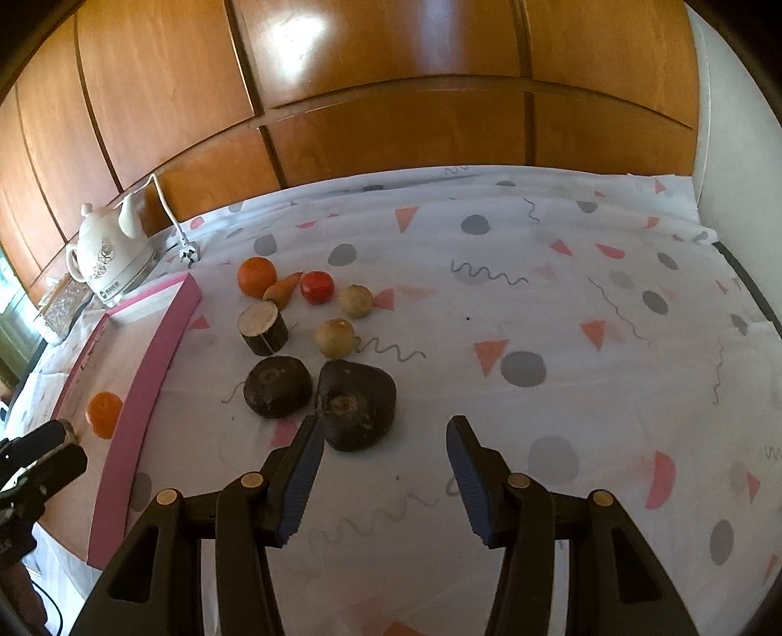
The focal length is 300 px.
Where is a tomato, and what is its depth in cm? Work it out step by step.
Position in the image: (316, 287)
Edge pixels: (317, 271), (317, 305)
Apparent size = 305 - 271 = 34 px
Physical size ≈ 2.9 cm
Depth = focal length * physical size / apparent size = 300 * 2.9 / 34 = 25.6 cm
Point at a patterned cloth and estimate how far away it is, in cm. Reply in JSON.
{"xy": [587, 318], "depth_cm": 18.9}
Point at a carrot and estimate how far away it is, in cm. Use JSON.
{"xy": [282, 292], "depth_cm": 25.1}
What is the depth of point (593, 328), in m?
0.18
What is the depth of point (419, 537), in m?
0.12
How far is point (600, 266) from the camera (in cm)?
22.4
